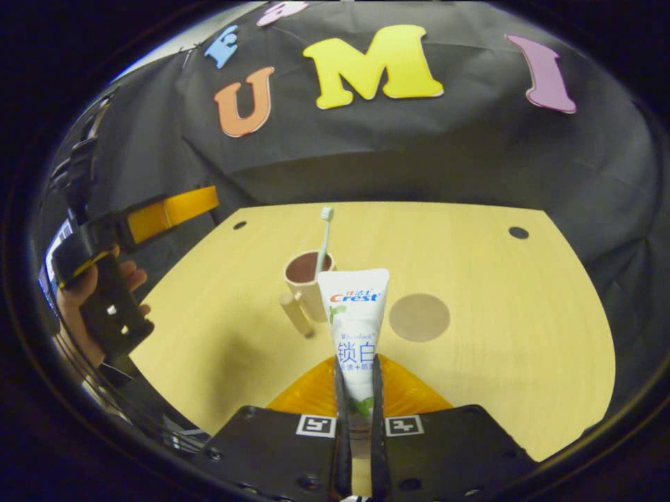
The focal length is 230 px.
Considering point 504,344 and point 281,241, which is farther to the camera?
point 281,241

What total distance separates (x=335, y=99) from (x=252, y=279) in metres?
0.61

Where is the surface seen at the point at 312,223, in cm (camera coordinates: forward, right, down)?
(62.2, -6.4, -8.7)

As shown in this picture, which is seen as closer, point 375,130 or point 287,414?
point 287,414

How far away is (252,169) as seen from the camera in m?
0.71

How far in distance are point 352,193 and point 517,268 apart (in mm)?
565

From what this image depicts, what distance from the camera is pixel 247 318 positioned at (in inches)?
14.56

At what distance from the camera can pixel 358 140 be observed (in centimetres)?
61.3

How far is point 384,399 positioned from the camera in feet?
0.27

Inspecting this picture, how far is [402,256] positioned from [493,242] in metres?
0.21

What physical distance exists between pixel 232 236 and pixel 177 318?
0.35m

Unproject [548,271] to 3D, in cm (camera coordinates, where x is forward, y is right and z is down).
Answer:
(28.2, 40.1, 4.2)

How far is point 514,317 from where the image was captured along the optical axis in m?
0.24

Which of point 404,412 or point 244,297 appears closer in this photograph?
point 404,412

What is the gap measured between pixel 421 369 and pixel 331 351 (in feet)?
0.41

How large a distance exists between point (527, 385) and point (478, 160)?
24.58 inches

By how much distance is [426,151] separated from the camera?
1.781 ft

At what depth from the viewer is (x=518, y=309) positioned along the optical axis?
0.817 feet

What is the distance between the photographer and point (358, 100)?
52.6 centimetres

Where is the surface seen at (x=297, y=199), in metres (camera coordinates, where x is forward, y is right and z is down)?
(0.778, -0.136, -0.206)

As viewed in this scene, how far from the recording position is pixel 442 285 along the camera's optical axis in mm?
337

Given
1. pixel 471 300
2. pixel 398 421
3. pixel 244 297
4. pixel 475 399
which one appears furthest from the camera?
pixel 244 297

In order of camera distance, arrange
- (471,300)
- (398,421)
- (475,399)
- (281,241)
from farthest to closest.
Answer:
(281,241), (471,300), (475,399), (398,421)
